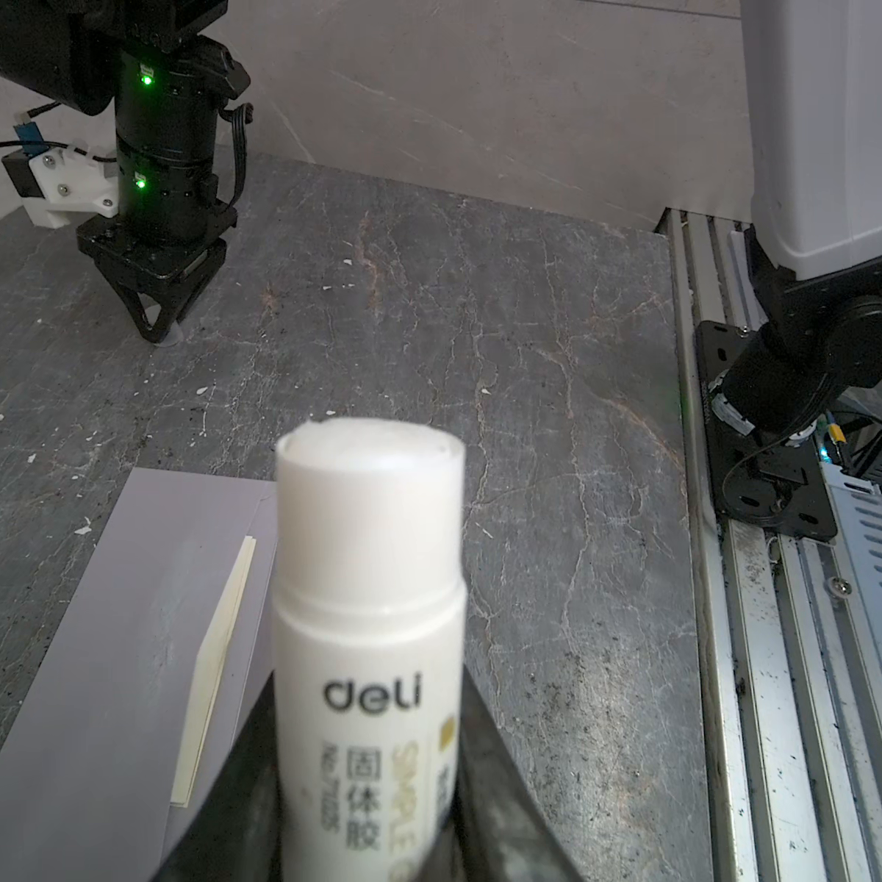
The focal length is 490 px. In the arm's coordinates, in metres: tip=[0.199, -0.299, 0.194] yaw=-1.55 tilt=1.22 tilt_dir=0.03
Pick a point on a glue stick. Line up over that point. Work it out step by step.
Glue stick: pixel (369, 611)
Going straight down, the gripper lands at: (366, 702)
Gap right in the image ≈ 0.001 m
Gap up in the image ≈ -0.005 m, ignoring height (the point only appears above the landing spot because of the viewpoint)
Image right, in the arm's axes = (cos(yaw), sin(yaw)) = (cos(-1.55), sin(-1.55)) = (0.021, -1.000)
Image up, in the arm's axes = (-sin(yaw), cos(yaw)) = (1.000, 0.021)
Move = gap right × image right + gap up × image up = 0.001 × (0.021, -1.000) + (-0.005) × (1.000, 0.021) = (-0.005, -0.001) m
New position = tip + move = (0.199, -0.299) + (-0.005, -0.001) = (0.194, -0.300) m
Length of the move = √((-0.005)² + (-0.001)²) = 0.005 m
Lined up before the move (within 0.02 m)? 0.005 < 0.02, so yes
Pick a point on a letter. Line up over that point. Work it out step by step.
Letter: pixel (221, 656)
Going straight down, the gripper lands at: (366, 702)
Gap right in the image ≈ -0.082 m
Gap up in the image ≈ 0.070 m
Image right, in the arm's axes = (cos(yaw), sin(yaw)) = (cos(-1.55), sin(-1.55)) = (0.021, -1.000)
Image up, in the arm's axes = (-sin(yaw), cos(yaw)) = (1.000, 0.021)
Move = gap right × image right + gap up × image up = -0.082 × (0.021, -1.000) + 0.070 × (1.000, 0.021) = (0.068, 0.083) m
New position = tip + move = (0.199, -0.299) + (0.068, 0.083) = (0.267, -0.216) m
Length of the move = √(0.068² + 0.083²) = 0.107 m
Lined up before the move (within 0.02 m)? 0.107 ≥ 0.02, so no
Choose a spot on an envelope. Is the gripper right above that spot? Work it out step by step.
Envelope: pixel (123, 627)
Going straight down, the gripper lands at: (366, 702)
Gap right in the image ≈ -0.138 m
Gap up in the image ≈ 0.084 m
Image right, in the arm's axes = (cos(yaw), sin(yaw)) = (cos(-1.55), sin(-1.55)) = (0.021, -1.000)
Image up, in the arm's axes = (-sin(yaw), cos(yaw)) = (1.000, 0.021)
Move = gap right × image right + gap up × image up = -0.138 × (0.021, -1.000) + 0.084 × (1.000, 0.021) = (0.081, 0.140) m
New position = tip + move = (0.199, -0.299) + (0.081, 0.140) = (0.280, -0.159) m
Length of the move = √(0.081² + 0.140²) = 0.162 m
Lined up (within 0.02 m)? 0.162 ≥ 0.02, so no
